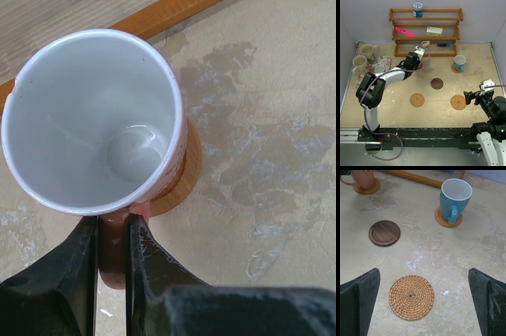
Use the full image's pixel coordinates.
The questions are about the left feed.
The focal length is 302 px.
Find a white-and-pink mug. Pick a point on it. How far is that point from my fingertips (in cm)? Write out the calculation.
Where the fingertips would meet: at (115, 221), depth ≈ 14.8 cm
White-and-pink mug: at (92, 122), depth ≈ 16.3 cm
Ahead = object depth − fingertip depth = 16.3 − 14.8 = 1.5 cm
Right of the fingertips ≈ -1.3 cm
Down from the fingertips ≈ -5.1 cm
Total distance = √(ahead² + right² + down²) = √(1.5² + (-1.3)² + (-5.1)²) = 5.5 cm
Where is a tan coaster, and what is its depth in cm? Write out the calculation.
Pixel: (183, 178)
Edge pixels: (164, 213), (199, 136)
Size in pixels = √((199 − 164)² + (213 − 136)²) = 85 px
Actual size ≈ 6.1 cm
Distance from the camera = focal length × actual size ÷ size in pixels = 302 × 6.1 ÷ 85 = 21.7 cm
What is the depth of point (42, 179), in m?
0.12
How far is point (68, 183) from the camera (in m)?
0.14
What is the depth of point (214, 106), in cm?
22.4
